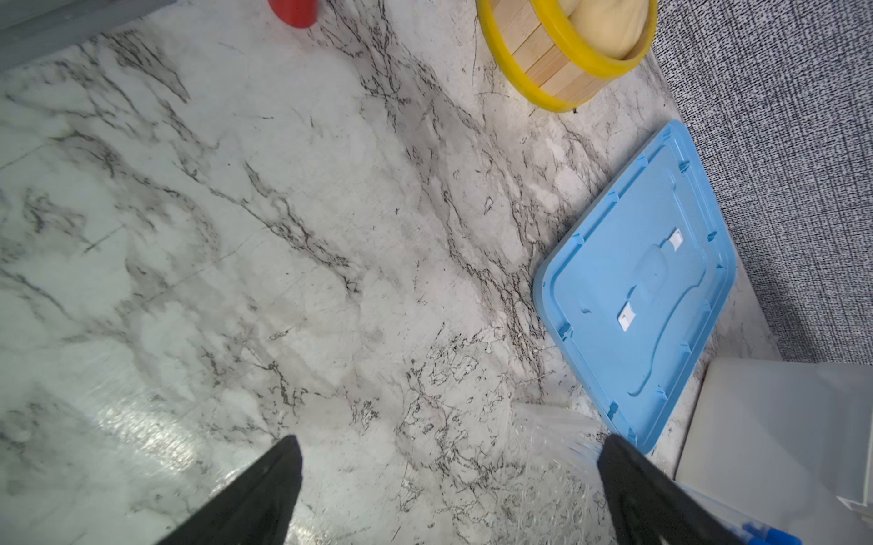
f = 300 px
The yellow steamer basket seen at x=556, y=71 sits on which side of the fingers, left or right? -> right
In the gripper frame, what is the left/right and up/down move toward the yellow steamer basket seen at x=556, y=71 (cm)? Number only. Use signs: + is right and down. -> [9.5, -12.0]
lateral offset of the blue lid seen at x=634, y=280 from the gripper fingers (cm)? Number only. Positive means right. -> 21.7
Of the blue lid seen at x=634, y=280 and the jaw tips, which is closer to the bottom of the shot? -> the jaw tips
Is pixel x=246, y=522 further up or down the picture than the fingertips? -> down
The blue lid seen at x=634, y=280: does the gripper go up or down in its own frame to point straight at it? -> down
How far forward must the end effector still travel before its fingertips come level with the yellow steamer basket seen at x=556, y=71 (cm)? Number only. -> 24.5
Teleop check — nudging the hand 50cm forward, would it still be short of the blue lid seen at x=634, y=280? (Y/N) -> N
